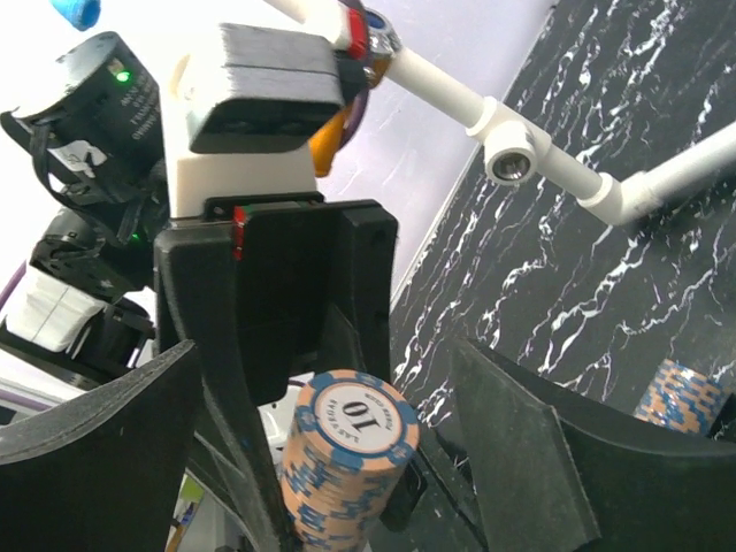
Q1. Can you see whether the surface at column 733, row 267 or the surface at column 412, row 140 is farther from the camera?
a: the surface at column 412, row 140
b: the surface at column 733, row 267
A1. a

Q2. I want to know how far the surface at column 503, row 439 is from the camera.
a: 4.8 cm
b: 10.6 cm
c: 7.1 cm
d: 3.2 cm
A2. b

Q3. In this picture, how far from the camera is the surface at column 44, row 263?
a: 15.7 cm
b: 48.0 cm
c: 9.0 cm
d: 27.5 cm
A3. d

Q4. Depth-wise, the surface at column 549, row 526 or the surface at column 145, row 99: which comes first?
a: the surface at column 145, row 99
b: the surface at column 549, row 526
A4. b

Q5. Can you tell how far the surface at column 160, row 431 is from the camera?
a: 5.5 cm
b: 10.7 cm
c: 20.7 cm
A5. b

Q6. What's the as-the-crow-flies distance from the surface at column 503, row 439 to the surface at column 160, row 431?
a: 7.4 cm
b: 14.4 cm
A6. a

